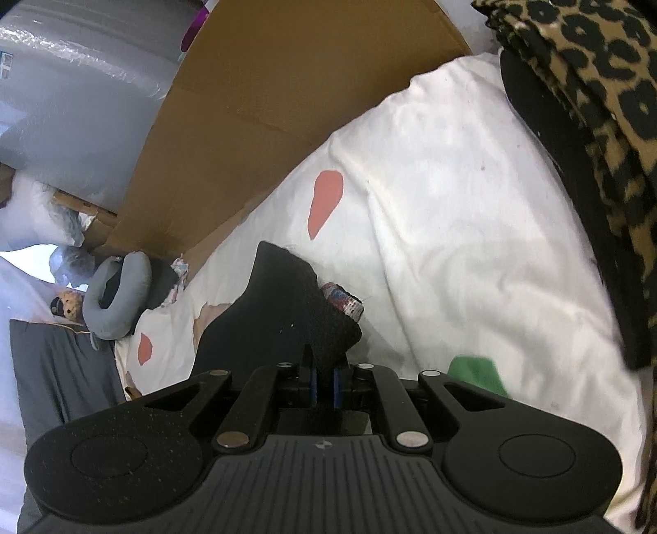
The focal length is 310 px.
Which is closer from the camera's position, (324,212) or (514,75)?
(514,75)

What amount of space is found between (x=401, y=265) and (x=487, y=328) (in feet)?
0.243

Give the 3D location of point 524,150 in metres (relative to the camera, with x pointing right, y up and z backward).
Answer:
(0.124, 0.081, -0.152)

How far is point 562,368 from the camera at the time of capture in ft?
0.376

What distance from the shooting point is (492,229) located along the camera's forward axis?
166 mm

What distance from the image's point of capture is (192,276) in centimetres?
64.9

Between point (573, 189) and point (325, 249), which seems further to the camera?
point (325, 249)

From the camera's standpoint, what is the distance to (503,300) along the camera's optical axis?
0.152 meters

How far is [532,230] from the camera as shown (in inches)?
5.72

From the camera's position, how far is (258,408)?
0.064 metres

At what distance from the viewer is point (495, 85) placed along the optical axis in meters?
0.172

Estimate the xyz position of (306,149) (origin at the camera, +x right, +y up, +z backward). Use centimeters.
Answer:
(-2.7, 16.8, -37.7)

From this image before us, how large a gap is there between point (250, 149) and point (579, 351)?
0.424 meters

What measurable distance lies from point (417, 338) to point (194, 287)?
1.496ft

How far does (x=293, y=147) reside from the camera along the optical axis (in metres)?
0.377

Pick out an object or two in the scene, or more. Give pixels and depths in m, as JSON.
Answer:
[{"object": "white duvet", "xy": [452, 230], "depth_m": 0.188}]

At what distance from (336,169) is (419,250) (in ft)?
0.484

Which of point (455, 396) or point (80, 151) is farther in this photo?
point (80, 151)
